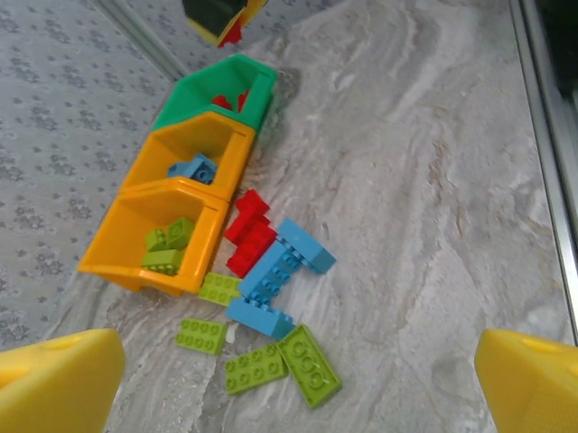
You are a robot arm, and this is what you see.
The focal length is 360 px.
Given 26 cm, is the table @ <433, 199> nearer the camera than that? Reply YES or NO. NO
Camera distance of the spot at <79, 304> (centimetres)? around 56.2 cm
How far from the camera would you say the spot at <87, 349> is (centimetres)? around 8.0 cm
